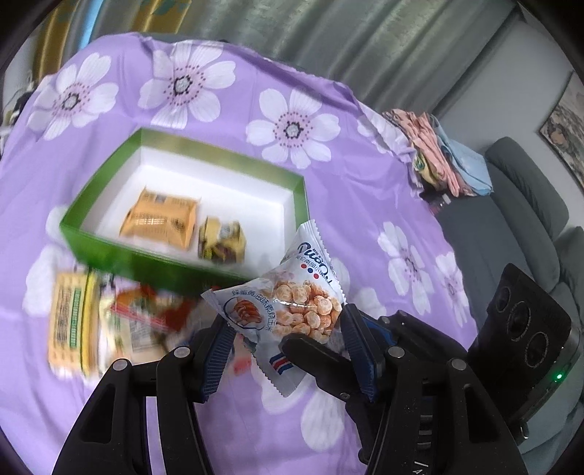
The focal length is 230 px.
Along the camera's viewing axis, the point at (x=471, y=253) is 60.4 centimeters out.
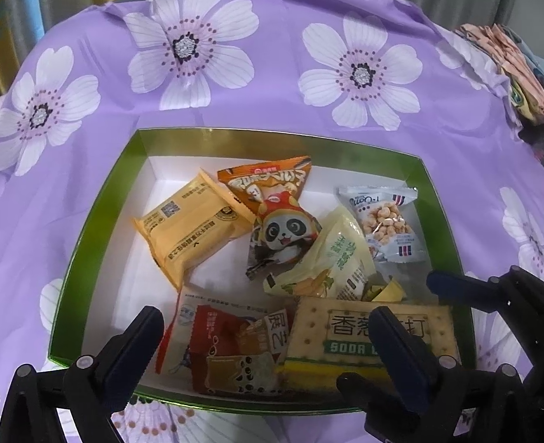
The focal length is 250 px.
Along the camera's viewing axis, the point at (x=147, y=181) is 22.9 centimeters out.
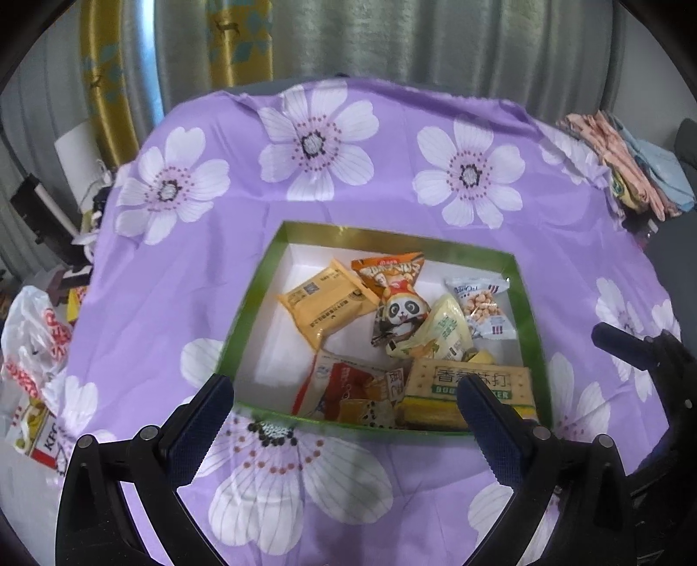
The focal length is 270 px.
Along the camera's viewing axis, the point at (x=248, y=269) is 32.7 centimeters out.
